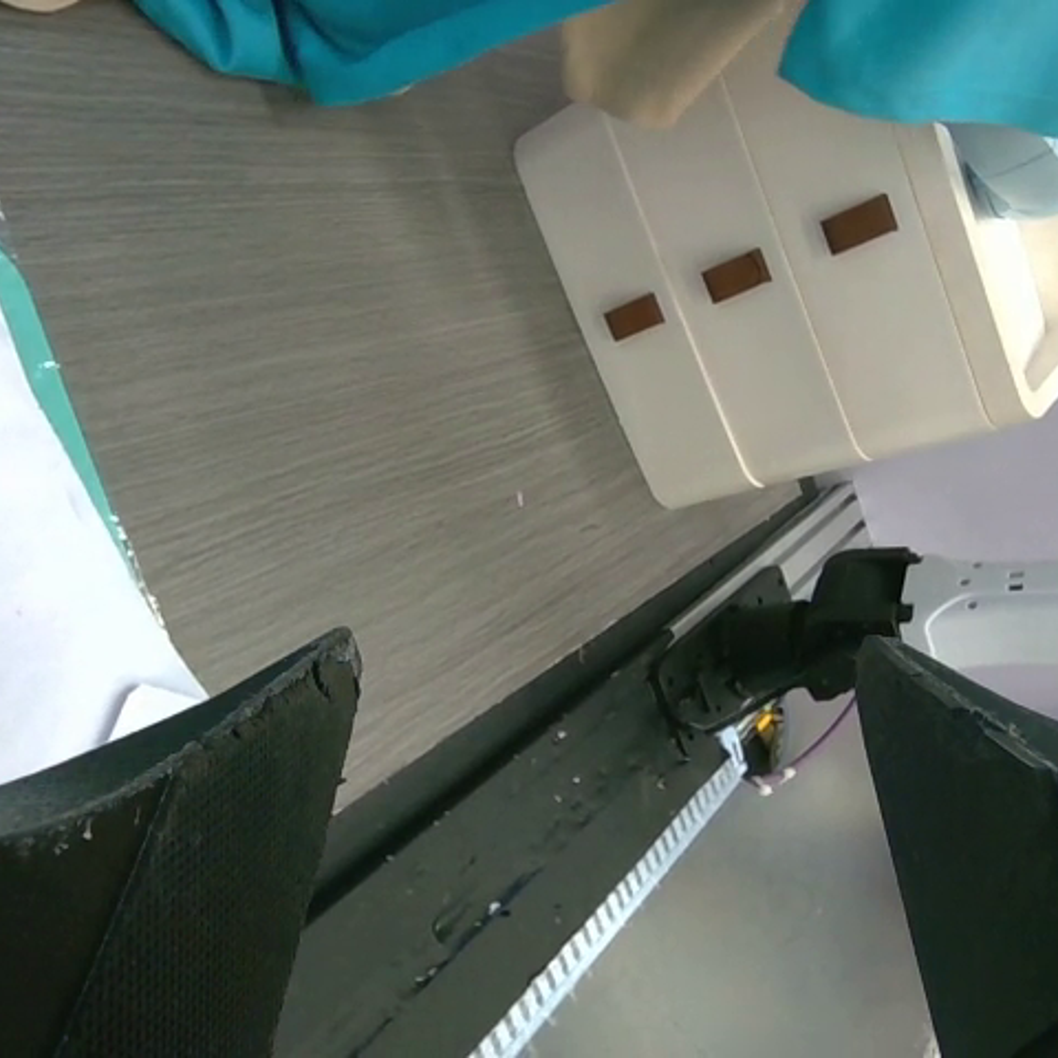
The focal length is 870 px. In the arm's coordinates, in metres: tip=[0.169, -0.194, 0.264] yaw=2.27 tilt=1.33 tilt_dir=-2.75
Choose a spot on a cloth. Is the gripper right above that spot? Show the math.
Cloth: at (1021, 65)
Going straight down, the gripper lands at: (69, 725)
Gap right in the image ≈ 0.174 m
Gap up in the image ≈ 0.235 m
Image right, in the arm's axes = (cos(yaw), sin(yaw)) = (cos(2.27), sin(2.27)) = (-0.644, 0.765)
Image up, in the arm's axes = (-sin(yaw), cos(yaw)) = (-0.765, -0.644)
Move = gap right · image right + gap up · image up = 0.174 · (-0.644, 0.765) + 0.235 · (-0.765, -0.644) = (-0.292, -0.018) m
Target = tip + move = (0.169, -0.194) + (-0.292, -0.018) = (-0.123, -0.212) m
Length of the move = √((-0.292)² + (-0.018)²) = 0.293 m
Lined up (within 0.02 m)? 0.293 ≥ 0.02, so no
